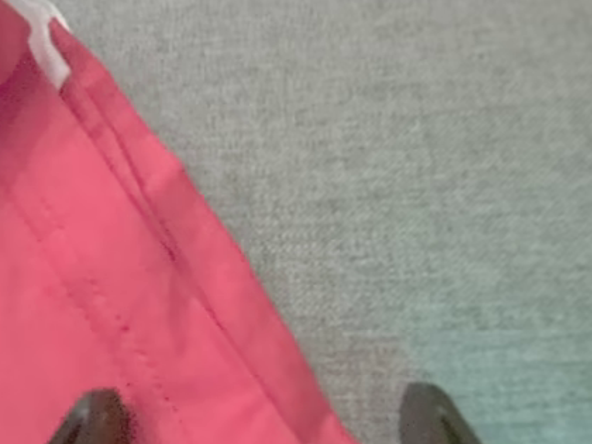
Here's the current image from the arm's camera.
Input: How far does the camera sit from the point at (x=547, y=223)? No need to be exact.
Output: 12 cm
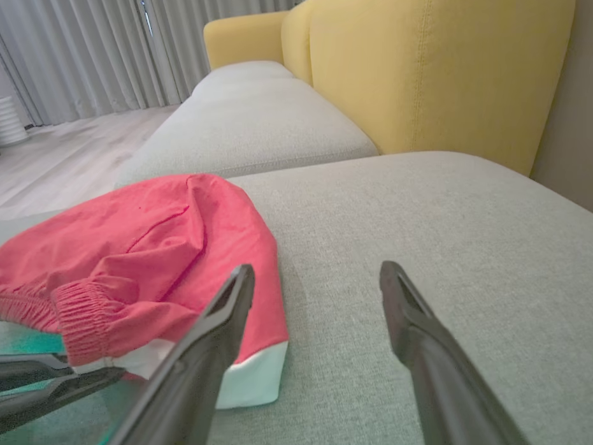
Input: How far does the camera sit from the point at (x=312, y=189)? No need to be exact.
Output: 40 cm
